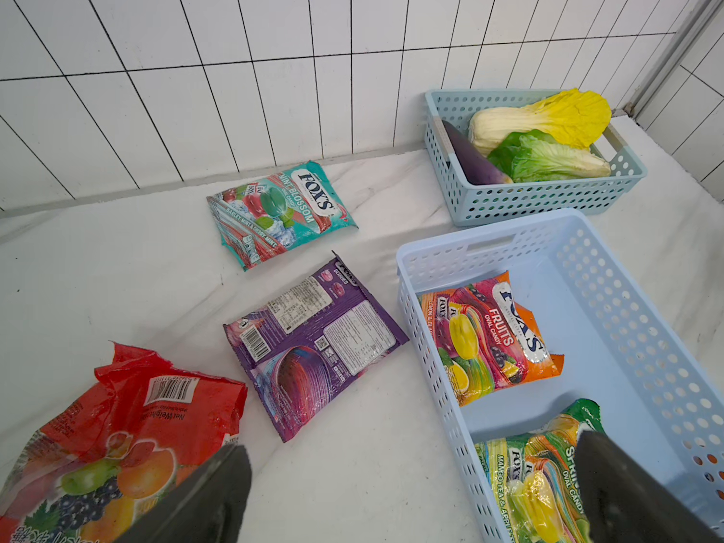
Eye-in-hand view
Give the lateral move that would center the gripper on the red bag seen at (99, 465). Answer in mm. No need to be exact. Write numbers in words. two hundred fifteen millimetres to the left
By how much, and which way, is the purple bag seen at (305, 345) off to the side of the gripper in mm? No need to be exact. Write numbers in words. ninety-one millimetres to the left
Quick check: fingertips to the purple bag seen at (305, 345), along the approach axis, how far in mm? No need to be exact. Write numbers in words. two hundred six millimetres
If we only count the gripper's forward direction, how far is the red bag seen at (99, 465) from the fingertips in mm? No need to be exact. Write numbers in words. eighty-nine millimetres
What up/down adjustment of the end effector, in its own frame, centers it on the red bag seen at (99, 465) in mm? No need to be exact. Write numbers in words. one hundred thirty-seven millimetres down
